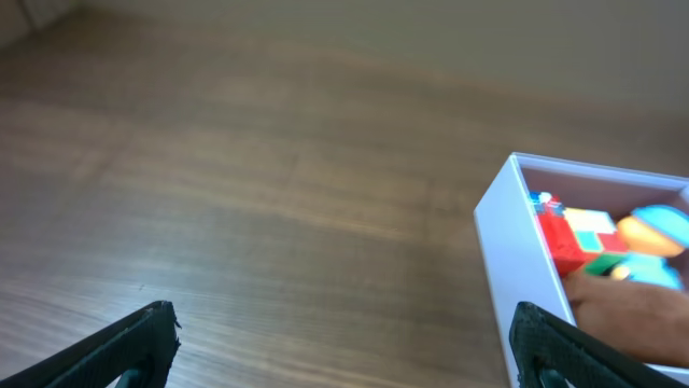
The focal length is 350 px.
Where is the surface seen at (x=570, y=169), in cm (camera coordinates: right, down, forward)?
(22.5, -2.5, 34.6)

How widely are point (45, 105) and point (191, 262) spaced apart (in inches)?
12.37

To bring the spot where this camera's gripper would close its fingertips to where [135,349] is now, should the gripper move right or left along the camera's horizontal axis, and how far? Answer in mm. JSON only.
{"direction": "left", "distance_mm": 46}

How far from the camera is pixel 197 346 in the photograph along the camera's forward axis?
0.28 metres

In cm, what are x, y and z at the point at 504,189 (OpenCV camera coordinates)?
(15.6, -0.6, 34.0)

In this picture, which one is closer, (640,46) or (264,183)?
(264,183)

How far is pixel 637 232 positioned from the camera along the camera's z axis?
0.33 m

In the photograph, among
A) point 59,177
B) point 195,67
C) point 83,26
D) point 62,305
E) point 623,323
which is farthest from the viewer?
point 83,26

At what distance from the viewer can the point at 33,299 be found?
28.4 centimetres

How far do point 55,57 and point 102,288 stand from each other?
40.9 centimetres

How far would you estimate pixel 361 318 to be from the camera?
0.31 metres

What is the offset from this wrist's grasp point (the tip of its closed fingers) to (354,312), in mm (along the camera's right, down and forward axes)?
(10, 70, 216)

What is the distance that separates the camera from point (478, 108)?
1.808 feet

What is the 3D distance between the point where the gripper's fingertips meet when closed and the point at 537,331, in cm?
4.8

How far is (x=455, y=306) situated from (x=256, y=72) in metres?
0.44

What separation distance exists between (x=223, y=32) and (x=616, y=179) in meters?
0.61

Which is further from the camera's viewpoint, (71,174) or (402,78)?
(402,78)

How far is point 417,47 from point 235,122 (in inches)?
13.19

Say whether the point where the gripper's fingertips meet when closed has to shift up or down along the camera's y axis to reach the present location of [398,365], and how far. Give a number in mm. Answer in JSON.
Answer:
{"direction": "down", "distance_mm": 106}

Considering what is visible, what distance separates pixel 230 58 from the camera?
55.8cm

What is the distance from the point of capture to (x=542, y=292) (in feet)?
0.85

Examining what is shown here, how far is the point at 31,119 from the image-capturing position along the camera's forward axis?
1.368 feet

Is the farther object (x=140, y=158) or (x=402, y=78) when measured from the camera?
(x=402, y=78)

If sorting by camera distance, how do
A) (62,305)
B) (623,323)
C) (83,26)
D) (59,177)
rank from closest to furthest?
(623,323) → (62,305) → (59,177) → (83,26)

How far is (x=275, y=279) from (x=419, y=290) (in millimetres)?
136

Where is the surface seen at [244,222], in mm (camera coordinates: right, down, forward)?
(-103, 28, 359)

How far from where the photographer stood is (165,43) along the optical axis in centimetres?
56.5
